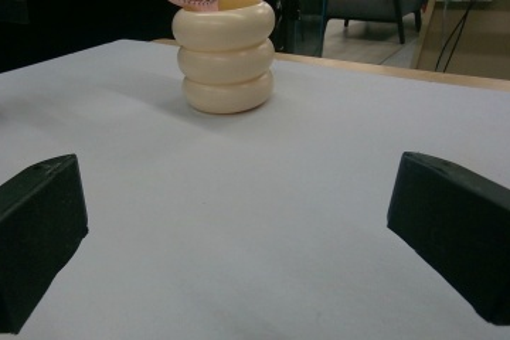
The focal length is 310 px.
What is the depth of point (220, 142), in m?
0.283
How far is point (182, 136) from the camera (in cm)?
29.8
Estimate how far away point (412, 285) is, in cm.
15.0
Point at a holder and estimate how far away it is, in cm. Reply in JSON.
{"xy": [224, 57], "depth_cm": 29.2}
